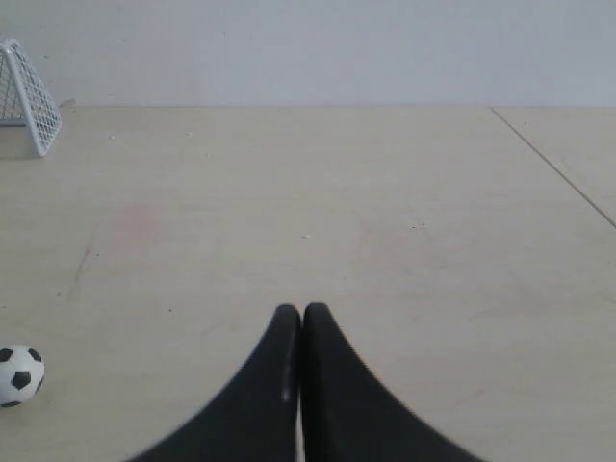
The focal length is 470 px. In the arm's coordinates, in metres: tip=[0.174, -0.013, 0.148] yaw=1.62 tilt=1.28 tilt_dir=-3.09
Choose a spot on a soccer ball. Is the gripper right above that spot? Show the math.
Soccer ball: pixel (22, 366)
Spot straight below the gripper: below the image
Offset right in the image ≈ -0.163 m
Offset up in the image ≈ 0.092 m
Image right, in the arm's axes = (cos(yaw), sin(yaw)) = (cos(1.62), sin(1.62)) = (-0.049, 0.999)
Image up, in the arm's axes = (-sin(yaw), cos(yaw)) = (-0.999, -0.049)
Move = offset right × image right + offset up × image up = -0.163 × (-0.049, 0.999) + 0.092 × (-0.999, -0.049) = (-0.084, -0.167) m
New position = tip + move = (0.174, -0.013) + (-0.084, -0.167) = (0.090, -0.180) m
Distance to move = √((-0.084)² + (-0.167)²) = 0.187 m
Lined up (within 0.02 m)? 0.187 ≥ 0.02, so no
